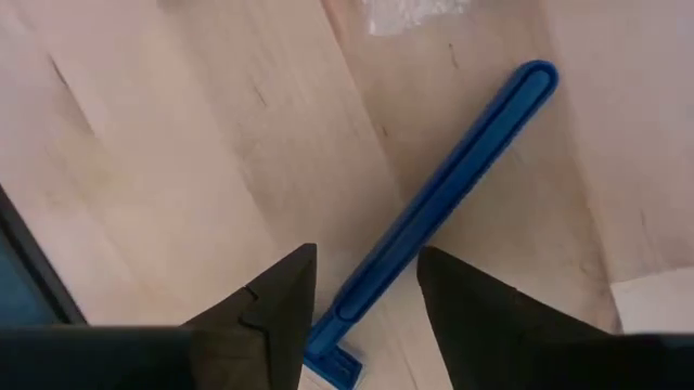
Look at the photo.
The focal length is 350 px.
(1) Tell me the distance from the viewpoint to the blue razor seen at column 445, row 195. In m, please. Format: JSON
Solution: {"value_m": 0.089}
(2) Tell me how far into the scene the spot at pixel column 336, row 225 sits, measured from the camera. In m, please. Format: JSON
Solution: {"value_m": 0.103}
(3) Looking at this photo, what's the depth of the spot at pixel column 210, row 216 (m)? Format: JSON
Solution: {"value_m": 0.110}
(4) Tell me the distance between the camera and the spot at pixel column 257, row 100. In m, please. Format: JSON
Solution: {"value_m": 0.097}
